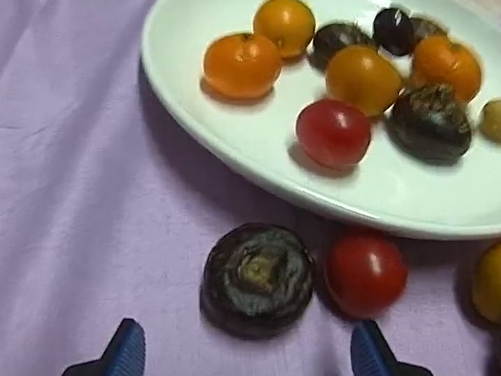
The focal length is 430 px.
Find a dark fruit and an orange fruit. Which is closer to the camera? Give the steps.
Dark fruit: pixel (255, 290), depth ≈ 13.9 cm
Orange fruit: pixel (360, 78), depth ≈ 18.9 cm
Depths: 13.9 < 18.9
Closer: dark fruit
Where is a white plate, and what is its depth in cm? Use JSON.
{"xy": [500, 189], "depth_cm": 19.2}
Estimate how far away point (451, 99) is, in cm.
19.1
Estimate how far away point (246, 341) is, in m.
0.146
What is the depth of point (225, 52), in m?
0.194
